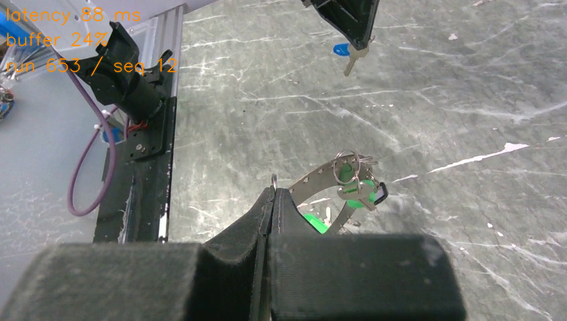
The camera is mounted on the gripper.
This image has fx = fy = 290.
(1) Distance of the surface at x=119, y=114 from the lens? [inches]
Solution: ~20.7 inches
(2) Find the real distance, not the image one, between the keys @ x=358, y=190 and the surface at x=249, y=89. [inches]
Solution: ~12.9 inches
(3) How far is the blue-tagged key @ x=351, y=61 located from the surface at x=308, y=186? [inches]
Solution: ~10.4 inches
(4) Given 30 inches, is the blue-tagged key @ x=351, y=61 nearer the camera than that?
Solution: yes
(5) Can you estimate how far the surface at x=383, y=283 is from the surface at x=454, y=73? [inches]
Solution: ~16.0 inches
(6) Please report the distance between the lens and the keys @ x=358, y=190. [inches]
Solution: ~7.2 inches
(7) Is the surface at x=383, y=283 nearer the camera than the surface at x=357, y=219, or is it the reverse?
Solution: the surface at x=383, y=283
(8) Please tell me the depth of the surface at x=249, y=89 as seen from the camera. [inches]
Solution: ~18.2 inches
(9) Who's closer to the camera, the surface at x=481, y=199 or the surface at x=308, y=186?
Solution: the surface at x=308, y=186
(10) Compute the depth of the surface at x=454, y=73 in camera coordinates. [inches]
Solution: ~14.3 inches
